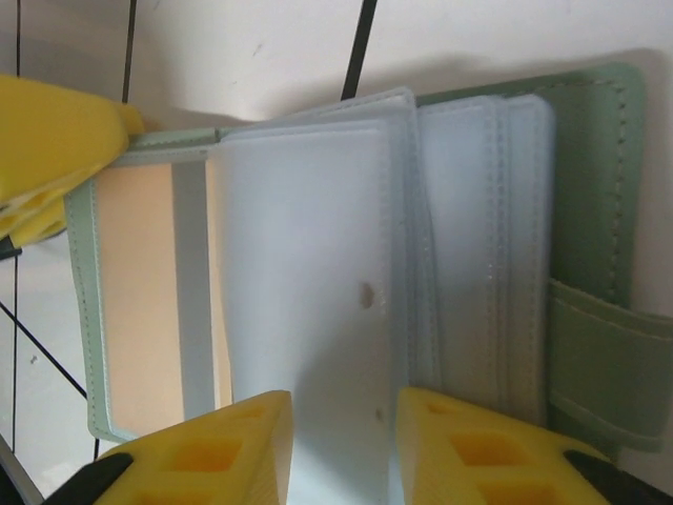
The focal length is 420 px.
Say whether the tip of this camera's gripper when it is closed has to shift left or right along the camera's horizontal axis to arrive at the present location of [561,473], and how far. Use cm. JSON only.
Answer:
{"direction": "right", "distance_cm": 2.9}

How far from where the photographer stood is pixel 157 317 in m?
0.128

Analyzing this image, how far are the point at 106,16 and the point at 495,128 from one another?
15.8 cm

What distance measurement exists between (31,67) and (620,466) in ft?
0.876

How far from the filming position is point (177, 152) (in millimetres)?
113

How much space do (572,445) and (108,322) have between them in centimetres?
14.0

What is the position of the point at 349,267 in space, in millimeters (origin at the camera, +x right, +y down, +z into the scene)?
(3, 2, 87)

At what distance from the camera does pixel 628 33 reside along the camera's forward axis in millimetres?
69

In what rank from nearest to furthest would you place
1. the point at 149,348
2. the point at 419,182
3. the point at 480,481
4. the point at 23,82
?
1. the point at 480,481
2. the point at 419,182
3. the point at 23,82
4. the point at 149,348

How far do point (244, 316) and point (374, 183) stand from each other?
0.159 feet

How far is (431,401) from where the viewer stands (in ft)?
0.265

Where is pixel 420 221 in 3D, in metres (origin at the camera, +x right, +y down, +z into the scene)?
(0.016, -0.007, 0.081)

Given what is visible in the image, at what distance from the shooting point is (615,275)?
73 millimetres

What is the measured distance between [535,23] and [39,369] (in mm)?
279

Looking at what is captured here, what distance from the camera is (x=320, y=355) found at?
0.310 feet

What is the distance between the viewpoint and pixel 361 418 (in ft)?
0.302

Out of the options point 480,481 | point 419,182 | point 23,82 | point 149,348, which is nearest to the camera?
point 480,481

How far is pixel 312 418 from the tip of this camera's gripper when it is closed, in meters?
0.011

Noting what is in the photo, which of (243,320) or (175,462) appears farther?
(243,320)

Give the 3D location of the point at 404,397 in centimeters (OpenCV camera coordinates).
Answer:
(1.4, 2.9, 8.4)

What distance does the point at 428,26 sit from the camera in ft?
0.288

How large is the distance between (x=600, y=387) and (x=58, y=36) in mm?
232

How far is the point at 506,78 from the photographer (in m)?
0.080

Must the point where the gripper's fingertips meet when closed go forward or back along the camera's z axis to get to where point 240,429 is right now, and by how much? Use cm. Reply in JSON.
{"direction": "back", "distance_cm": 2.1}

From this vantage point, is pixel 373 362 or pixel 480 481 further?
pixel 373 362

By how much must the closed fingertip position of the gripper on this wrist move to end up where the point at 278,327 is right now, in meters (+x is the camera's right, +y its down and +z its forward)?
(-0.016, -0.017, 0.006)
